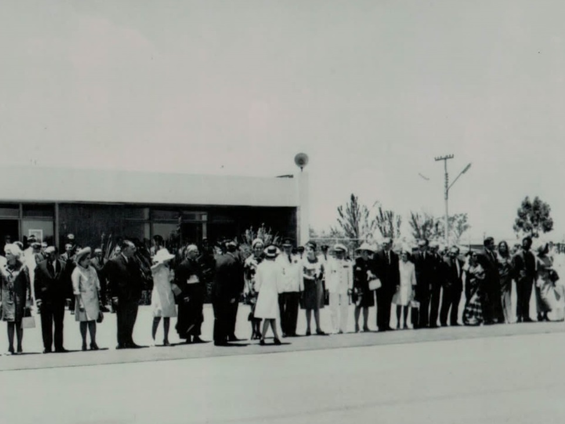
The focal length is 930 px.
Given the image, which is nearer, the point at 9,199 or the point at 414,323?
the point at 414,323

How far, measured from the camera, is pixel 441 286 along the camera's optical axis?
698 inches

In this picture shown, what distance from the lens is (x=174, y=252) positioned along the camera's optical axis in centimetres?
2826

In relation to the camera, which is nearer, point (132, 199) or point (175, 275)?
point (175, 275)

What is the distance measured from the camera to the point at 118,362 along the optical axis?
12.2m

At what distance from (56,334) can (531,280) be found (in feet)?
30.7

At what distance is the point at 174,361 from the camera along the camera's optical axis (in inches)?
485

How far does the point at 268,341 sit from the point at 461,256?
276 inches

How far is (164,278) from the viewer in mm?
14671

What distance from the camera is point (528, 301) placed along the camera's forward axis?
18.3m

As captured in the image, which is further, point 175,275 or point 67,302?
point 67,302

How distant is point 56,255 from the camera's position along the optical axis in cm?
1434

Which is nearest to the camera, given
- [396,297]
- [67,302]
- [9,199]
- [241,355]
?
[241,355]

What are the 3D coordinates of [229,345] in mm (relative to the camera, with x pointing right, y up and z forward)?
(-811, -2040, 14195)

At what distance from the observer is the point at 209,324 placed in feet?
62.1

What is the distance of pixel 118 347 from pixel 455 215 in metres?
55.8

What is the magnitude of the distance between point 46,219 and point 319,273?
584 inches

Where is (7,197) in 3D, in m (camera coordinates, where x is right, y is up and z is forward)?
(-8.12, 0.43, 27.70)

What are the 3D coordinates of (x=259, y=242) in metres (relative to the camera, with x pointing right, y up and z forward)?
(-0.40, -0.52, 15.99)

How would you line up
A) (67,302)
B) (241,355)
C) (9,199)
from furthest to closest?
(9,199) → (67,302) → (241,355)

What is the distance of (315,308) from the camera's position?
1623 centimetres

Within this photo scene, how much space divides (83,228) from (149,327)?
39.2ft

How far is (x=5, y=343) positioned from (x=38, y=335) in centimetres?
154
